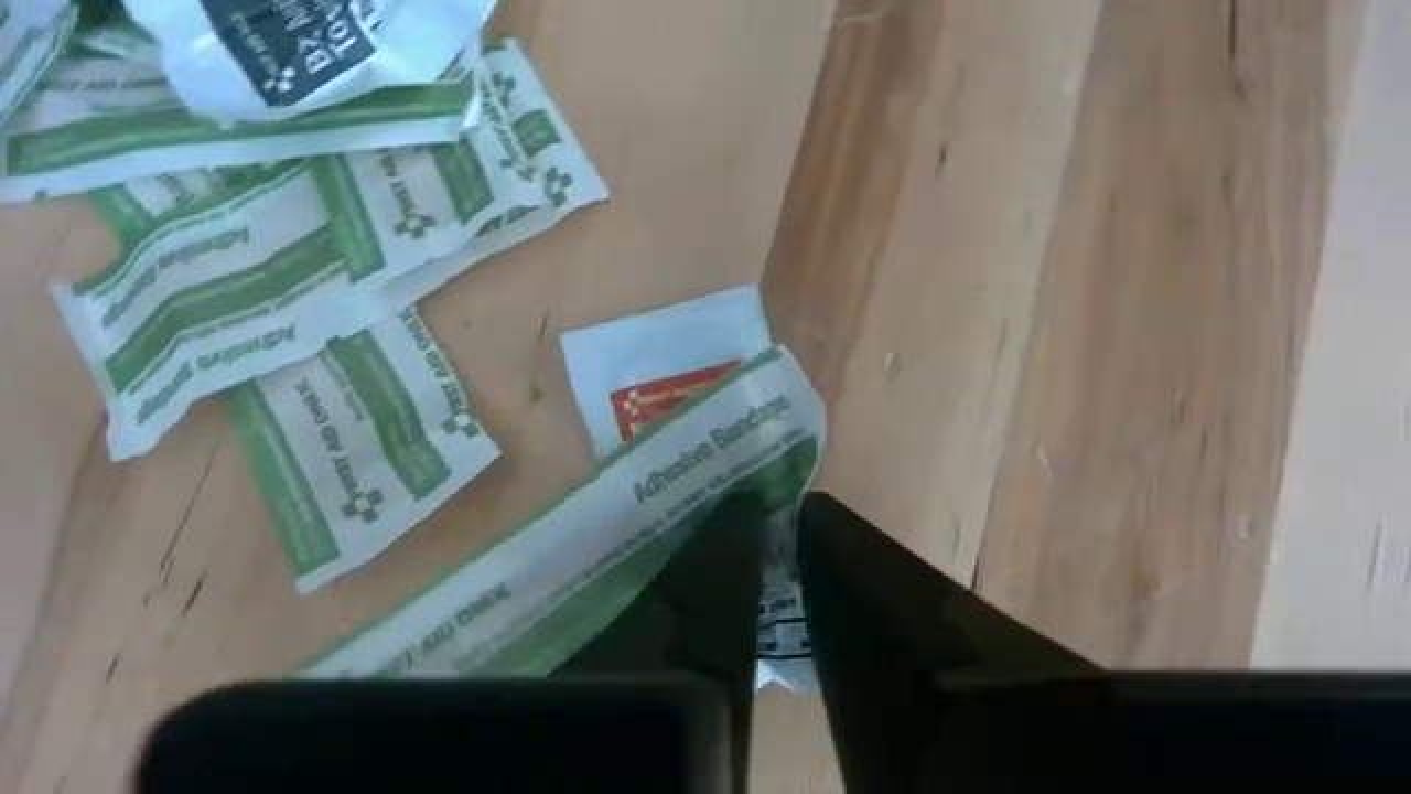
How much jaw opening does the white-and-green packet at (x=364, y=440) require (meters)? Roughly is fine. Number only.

0.03

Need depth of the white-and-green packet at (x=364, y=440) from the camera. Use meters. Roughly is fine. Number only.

0.10

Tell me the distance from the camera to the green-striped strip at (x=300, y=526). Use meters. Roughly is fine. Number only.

0.10

